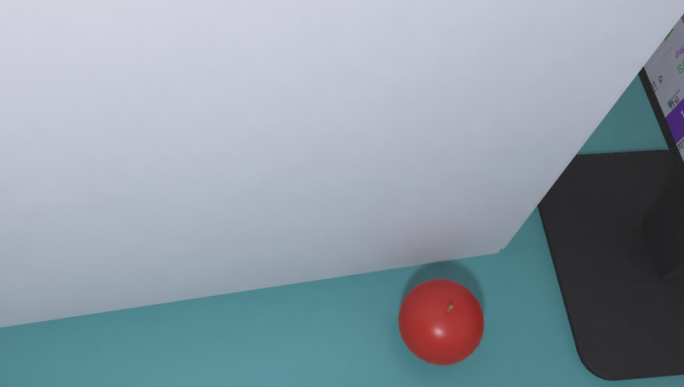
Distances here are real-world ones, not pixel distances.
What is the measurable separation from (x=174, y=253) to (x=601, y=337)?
365mm

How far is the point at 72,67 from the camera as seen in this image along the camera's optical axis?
23.1cm

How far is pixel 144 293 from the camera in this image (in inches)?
18.73

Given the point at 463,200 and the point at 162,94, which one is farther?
the point at 463,200

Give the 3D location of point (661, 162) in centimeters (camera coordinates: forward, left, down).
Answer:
(57.7, -32.5, -3.2)

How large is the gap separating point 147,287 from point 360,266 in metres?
0.181

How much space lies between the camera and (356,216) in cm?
40.8

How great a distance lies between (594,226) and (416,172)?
267 mm

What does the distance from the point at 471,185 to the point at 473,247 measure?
0.438 ft

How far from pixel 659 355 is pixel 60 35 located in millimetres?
507

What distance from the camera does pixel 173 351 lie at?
48.5cm

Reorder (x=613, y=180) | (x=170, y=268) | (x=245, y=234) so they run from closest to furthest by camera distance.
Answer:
(x=245, y=234) < (x=170, y=268) < (x=613, y=180)

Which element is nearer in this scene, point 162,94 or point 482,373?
point 162,94

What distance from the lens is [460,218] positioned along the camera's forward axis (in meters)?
0.446

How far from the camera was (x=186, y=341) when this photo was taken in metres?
0.489

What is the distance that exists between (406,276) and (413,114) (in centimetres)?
25.0

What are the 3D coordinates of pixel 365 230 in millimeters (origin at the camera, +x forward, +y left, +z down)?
(435, -18, 29)

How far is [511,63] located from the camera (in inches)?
10.96

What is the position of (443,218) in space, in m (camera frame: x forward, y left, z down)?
(0.440, -0.078, 0.020)

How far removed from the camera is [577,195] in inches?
21.91

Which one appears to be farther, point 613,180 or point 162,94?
point 613,180

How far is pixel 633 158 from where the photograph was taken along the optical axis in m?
0.578

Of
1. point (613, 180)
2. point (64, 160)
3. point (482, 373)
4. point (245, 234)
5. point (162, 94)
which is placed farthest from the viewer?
point (613, 180)
